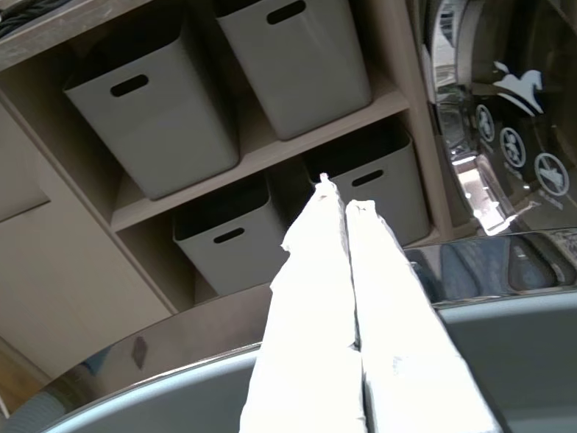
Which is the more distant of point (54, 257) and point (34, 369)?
point (34, 369)
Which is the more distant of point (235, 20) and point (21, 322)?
point (21, 322)
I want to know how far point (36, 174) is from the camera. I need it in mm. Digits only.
967
